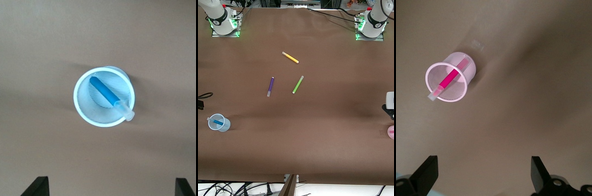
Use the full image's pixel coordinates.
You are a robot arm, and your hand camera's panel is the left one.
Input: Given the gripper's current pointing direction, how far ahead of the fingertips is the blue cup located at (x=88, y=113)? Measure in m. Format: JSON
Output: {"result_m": 0.182}
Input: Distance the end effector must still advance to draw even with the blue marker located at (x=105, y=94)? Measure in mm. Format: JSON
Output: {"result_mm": 224}
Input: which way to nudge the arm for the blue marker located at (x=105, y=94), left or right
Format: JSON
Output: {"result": "left"}
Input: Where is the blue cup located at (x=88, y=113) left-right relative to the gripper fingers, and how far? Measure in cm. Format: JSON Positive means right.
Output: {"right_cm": -5.1}
